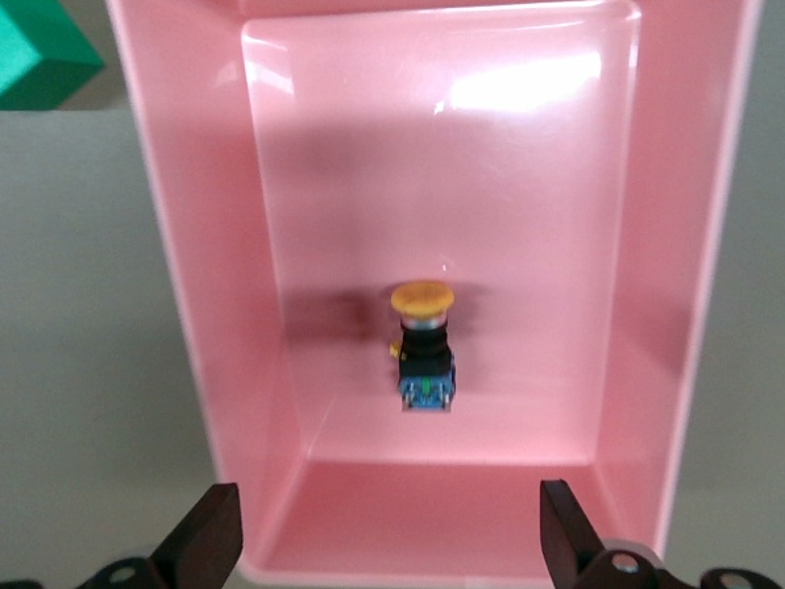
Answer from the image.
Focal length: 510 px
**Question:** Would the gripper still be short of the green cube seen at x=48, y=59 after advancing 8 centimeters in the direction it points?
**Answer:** yes

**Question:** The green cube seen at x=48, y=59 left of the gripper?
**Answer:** yes

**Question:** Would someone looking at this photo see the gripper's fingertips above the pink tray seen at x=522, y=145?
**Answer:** No.

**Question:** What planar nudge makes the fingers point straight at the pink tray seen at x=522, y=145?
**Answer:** The in-plane displacement between the gripper axis and the pink tray seen at x=522, y=145 amounts to 6.8 centimeters right and 13.6 centimeters up.

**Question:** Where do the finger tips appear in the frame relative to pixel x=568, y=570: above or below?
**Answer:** In the frame, the finger tips are above pixel x=568, y=570.

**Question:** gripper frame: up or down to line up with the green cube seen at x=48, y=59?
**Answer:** In the tool frame, the vertical direction toward the green cube seen at x=48, y=59 is up.

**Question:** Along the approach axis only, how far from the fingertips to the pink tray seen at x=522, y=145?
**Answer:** The remaining forward travel before the fingers are even with the pink tray seen at x=522, y=145 is 14.5 centimeters.

